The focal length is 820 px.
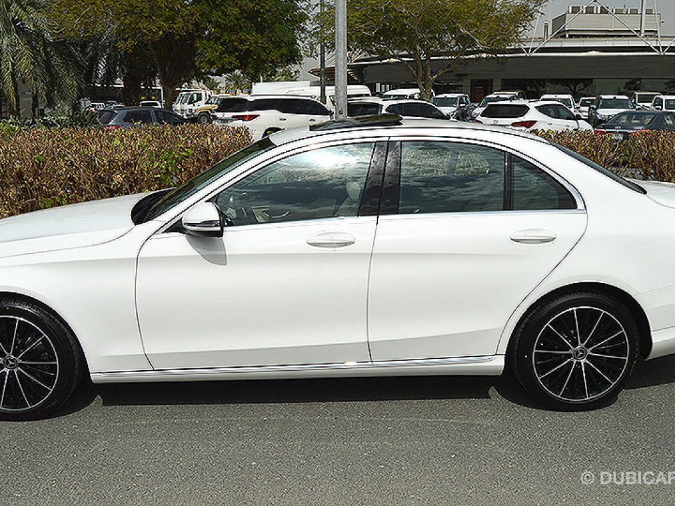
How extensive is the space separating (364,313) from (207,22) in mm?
25946

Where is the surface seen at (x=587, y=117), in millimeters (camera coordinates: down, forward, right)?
(-5675, 34305, 10453)

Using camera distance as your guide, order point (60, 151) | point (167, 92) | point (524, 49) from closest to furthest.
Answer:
point (60, 151)
point (167, 92)
point (524, 49)

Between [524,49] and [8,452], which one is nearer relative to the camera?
[8,452]

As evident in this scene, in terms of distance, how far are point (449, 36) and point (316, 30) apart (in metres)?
7.28

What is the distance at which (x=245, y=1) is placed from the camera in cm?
2833

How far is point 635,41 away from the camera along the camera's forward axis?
6110 centimetres

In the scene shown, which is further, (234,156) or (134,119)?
(134,119)

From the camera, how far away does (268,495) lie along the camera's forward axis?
3.66 meters

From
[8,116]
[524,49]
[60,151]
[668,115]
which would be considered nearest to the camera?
[60,151]

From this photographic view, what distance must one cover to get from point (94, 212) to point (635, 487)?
332 centimetres

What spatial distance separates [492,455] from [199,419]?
1.58 m

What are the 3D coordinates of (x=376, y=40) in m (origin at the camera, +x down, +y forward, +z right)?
(-11.53, 44.32, 2.10)

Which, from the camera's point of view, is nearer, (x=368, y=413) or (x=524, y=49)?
(x=368, y=413)

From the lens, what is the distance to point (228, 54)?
2878 cm

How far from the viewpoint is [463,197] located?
176 inches

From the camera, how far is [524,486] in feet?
12.3

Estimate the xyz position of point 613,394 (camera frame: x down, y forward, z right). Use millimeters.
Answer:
(785, 4550, 1530)

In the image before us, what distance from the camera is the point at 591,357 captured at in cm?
447

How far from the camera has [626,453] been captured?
4064mm

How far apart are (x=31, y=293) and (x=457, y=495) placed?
2.36m

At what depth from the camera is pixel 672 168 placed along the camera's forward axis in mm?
9874

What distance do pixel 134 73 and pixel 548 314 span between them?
37.5 meters
